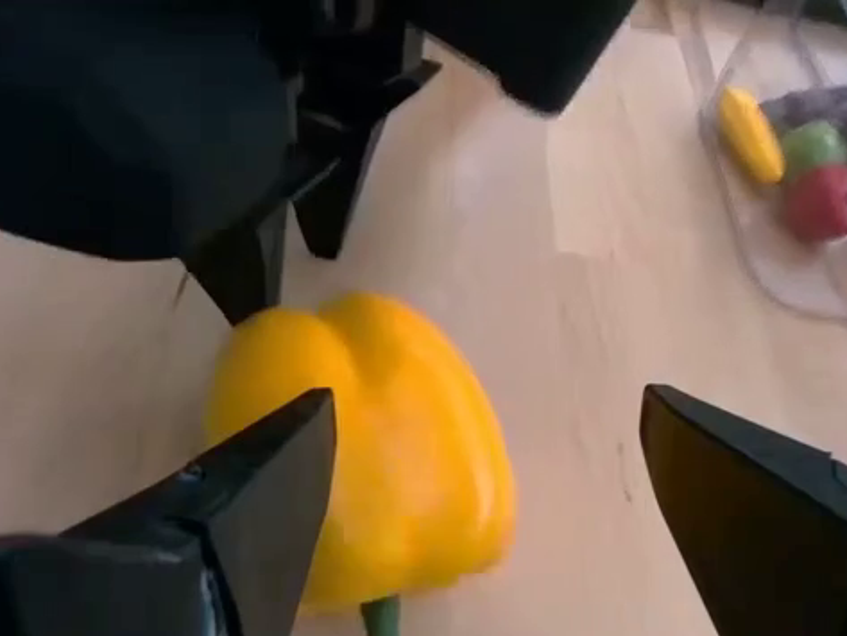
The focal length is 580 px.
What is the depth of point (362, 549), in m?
0.119
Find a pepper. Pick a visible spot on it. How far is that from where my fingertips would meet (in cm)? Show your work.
Where the fingertips would meet: at (482, 424), depth ≈ 10.9 cm
Pepper: at (367, 450), depth ≈ 12.7 cm
Forward = object depth - fingertip depth = 12.7 - 10.9 = 1.8 cm
Right of the fingertips ≈ -2.3 cm
Down from the fingertips ≈ 0.9 cm
Total distance = √(forward² + right² + down²) = √(1.8² + (-2.3)² + 0.9²) = 3.1 cm
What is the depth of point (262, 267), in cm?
15.8
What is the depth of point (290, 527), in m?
0.083
